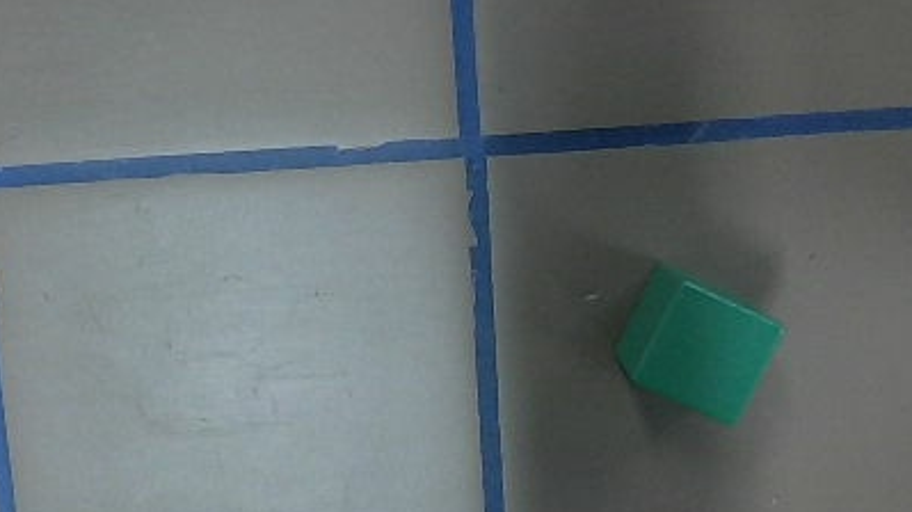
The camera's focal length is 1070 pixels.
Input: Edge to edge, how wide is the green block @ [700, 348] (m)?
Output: approx. 0.061 m
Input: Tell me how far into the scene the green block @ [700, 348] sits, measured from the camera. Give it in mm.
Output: approx. 470 mm
